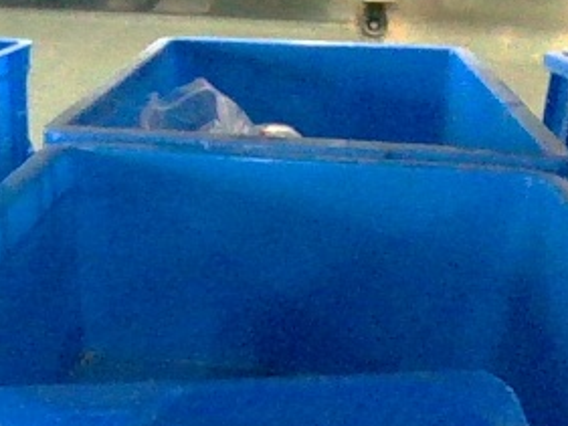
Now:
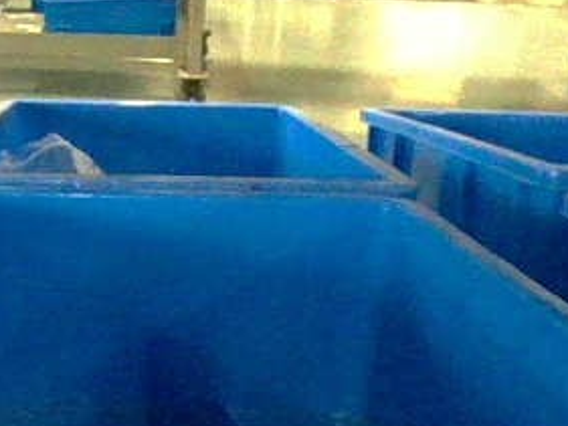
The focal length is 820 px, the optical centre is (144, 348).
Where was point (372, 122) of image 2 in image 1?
[556, 69]
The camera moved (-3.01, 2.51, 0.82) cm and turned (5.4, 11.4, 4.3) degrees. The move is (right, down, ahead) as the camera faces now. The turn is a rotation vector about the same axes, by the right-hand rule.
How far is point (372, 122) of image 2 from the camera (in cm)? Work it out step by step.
Match in image 1: (556, 69)
Lens distortion: small
Corrected for the turn = (556, 69) rotated by (-5.4, -11.4, -4.3) degrees = (343, 148)
Disparity in x = 343 − 372 = -29 px
Pixels from centre = 343 − 144 = 199 px
Depth = (focal length × move right − pixels from centre × move ahead) ÷ disparity = (820 × (-3.01) − 199 × 0.82) ÷ (-29) = (-2468.2 − 163.18) ÷ (-29) = -2631.38 ÷ (-29) = 90.7 cm
